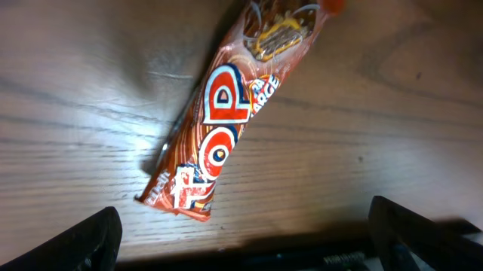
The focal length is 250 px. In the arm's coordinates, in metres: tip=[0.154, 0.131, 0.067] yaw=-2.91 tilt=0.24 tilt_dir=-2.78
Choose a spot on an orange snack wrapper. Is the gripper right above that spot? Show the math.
Orange snack wrapper: at (270, 37)
Spot straight below the gripper: (217, 158)
Gap right in the image: about 0.031 m
Gap up in the image: about 0.067 m
Image right, in the arm's axes = (cos(yaw), sin(yaw)) = (cos(-2.91), sin(-2.91)) = (-0.973, -0.230)
Image up, in the arm's axes = (-sin(yaw), cos(yaw)) = (0.230, -0.973)
Move = gap right * image right + gap up * image up = 0.031 * (-0.973, -0.230) + 0.067 * (0.230, -0.973) = (-0.015, -0.072) m
Goal = tip + move = (0.154, 0.131) + (-0.015, -0.072) = (0.139, 0.059) m
Distance to move = sqrt((-0.015)^2 + (-0.072)^2) = 0.074 m
Lined up (within 0.02 m)? 0.074 >= 0.02, so no
